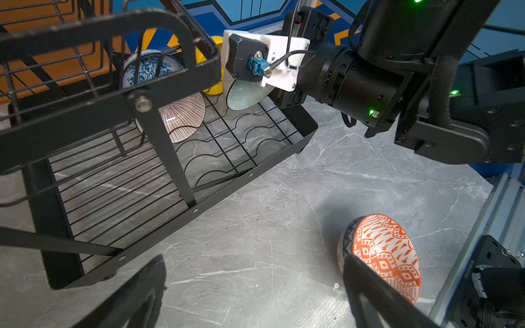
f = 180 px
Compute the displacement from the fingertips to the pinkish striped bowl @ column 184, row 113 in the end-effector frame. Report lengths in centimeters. 13.1 cm left, 0.4 cm up and 29.3 cm forward.
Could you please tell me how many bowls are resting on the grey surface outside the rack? One
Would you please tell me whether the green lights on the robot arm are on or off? They are on
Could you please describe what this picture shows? A black robot arm with green lights reaches toward a black wire dish rack holding several dishes, while a patterned bowl sits on the grey marbled surface nearby.
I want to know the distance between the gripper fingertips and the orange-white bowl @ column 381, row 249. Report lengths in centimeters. 30.6 cm.
